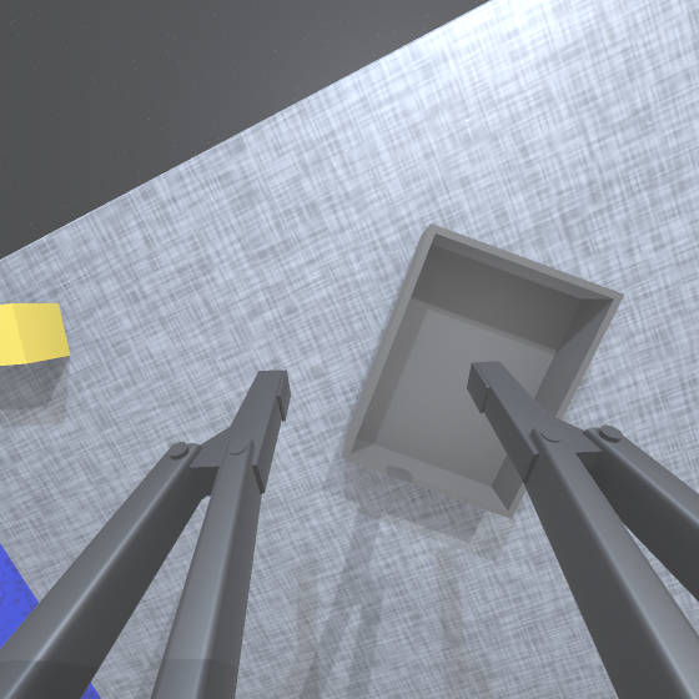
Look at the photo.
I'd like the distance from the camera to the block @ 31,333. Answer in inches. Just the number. 6.9
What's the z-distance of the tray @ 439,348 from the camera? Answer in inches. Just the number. 7.1
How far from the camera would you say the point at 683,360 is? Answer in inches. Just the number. 7.0
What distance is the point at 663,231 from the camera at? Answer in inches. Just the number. 6.6
